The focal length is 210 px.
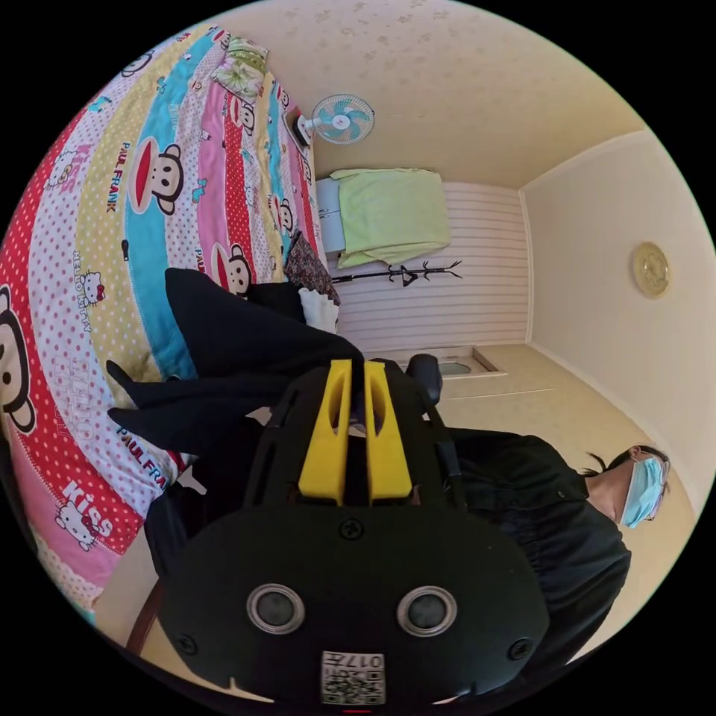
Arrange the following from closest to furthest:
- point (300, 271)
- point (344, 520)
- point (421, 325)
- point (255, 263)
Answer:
point (344, 520), point (255, 263), point (300, 271), point (421, 325)

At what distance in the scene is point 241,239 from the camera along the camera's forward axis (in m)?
0.560

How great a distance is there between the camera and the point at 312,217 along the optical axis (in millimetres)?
1125

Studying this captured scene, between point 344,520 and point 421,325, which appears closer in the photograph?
point 344,520

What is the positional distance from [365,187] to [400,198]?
39.9 centimetres

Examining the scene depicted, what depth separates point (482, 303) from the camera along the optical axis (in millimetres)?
2499

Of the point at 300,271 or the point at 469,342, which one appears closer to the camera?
the point at 300,271

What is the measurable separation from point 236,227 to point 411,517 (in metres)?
0.811

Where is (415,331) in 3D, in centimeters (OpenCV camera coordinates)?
(75.2, -47.2, 276.9)

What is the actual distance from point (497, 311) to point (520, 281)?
1.895 feet

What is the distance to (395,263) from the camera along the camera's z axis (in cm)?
230.5

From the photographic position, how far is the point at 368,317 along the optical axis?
274.5 cm

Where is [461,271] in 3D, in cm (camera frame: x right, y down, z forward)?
(129.3, -120.1, 233.0)

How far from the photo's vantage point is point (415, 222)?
1937 mm

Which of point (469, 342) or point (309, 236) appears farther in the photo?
point (469, 342)

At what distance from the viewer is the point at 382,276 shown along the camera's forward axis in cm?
246.4

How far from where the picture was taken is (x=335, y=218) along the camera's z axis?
6.409ft

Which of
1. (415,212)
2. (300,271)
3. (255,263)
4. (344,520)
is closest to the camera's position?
(344,520)

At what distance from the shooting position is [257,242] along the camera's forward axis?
648 mm

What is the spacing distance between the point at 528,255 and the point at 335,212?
264.6cm

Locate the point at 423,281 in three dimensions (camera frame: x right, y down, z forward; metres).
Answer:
(0.799, -1.065, 2.443)

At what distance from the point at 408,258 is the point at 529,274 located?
1.843 meters

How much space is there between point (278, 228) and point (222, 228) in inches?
14.28
